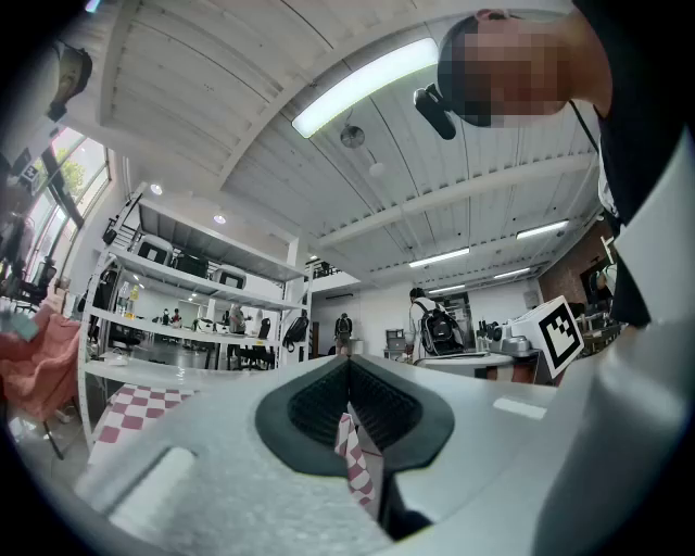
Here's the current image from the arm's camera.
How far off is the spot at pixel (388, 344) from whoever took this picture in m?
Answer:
5.07
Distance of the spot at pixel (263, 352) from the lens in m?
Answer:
2.87
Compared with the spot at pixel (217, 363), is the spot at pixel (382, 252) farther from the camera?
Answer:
yes
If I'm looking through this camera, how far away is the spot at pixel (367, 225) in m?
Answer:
2.71
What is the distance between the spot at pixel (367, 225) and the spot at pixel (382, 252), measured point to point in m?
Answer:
1.36
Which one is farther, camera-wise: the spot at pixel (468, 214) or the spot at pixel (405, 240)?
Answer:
spot at pixel (405, 240)
